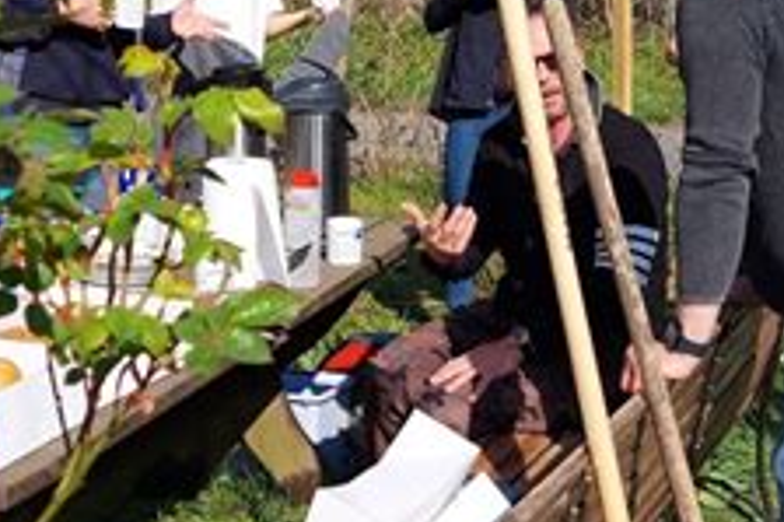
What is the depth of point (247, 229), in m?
3.46
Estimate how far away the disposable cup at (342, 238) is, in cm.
402.3
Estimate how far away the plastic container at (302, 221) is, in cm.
381.2
